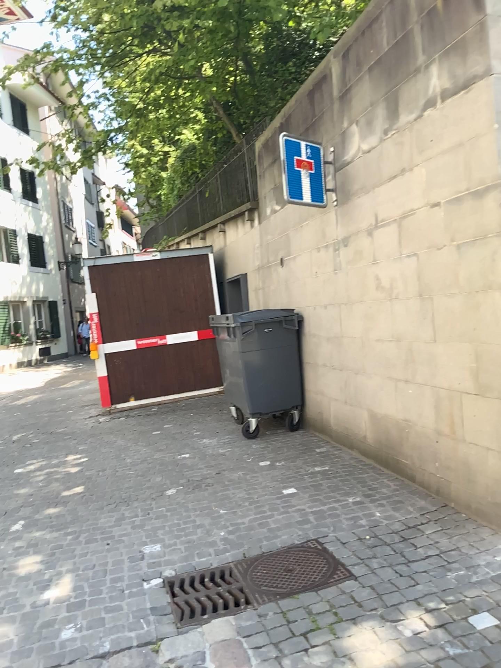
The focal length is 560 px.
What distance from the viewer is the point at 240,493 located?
13.7ft

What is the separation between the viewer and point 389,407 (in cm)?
422

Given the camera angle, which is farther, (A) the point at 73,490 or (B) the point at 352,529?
(A) the point at 73,490

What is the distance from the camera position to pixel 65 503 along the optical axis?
431 cm

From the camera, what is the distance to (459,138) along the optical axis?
3.18m

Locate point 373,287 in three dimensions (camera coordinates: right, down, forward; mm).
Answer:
(946, -350, 4324)

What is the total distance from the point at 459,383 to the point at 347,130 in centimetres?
239

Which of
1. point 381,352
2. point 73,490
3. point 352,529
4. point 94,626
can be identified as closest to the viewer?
point 94,626

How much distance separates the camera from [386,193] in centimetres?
400

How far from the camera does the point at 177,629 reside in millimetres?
2531

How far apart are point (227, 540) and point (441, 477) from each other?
4.64 feet

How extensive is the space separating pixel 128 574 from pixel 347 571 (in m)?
1.21

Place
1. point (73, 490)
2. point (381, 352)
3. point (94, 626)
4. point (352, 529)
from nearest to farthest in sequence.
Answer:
point (94, 626)
point (352, 529)
point (381, 352)
point (73, 490)

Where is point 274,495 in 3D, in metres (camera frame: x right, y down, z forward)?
(0.16, 1.19, 4.04)

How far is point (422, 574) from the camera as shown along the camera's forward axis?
2.74 metres

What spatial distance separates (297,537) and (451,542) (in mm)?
868

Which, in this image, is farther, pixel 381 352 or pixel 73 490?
pixel 73 490

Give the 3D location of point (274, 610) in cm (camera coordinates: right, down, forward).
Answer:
(10, 129, 258)

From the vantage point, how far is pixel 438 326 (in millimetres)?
3490

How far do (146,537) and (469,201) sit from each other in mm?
2837

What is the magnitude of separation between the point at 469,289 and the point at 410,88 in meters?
1.43

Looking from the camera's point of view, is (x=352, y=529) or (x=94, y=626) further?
(x=352, y=529)

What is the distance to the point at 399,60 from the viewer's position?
3.73 m
